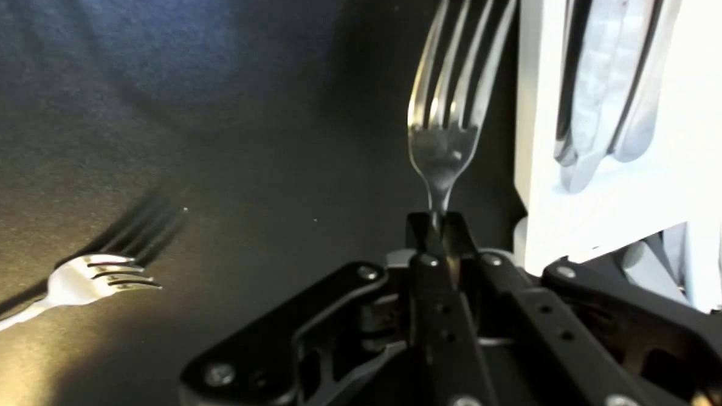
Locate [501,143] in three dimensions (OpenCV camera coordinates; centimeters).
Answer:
(6.8, -2.9, 21.7)

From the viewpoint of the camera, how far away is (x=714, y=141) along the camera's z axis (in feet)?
0.656

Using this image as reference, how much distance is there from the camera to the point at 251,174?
201mm

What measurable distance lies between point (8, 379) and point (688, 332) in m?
0.306

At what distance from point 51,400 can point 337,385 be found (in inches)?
9.25

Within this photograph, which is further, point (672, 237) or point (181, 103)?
point (672, 237)

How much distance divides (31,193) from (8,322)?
0.257ft

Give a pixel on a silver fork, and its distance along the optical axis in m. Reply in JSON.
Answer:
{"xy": [444, 148], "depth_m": 0.155}

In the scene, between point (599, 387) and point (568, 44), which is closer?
point (599, 387)

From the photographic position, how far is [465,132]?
0.153 meters

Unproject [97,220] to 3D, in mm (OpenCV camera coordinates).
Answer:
(-117, 8, 198)

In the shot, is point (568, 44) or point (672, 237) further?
point (672, 237)

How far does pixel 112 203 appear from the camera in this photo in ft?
0.639

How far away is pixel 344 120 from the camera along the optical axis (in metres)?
0.194

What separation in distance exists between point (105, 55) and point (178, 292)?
12.1 centimetres

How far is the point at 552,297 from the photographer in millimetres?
102

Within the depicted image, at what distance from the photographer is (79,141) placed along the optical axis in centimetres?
17.7

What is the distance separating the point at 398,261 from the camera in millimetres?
140
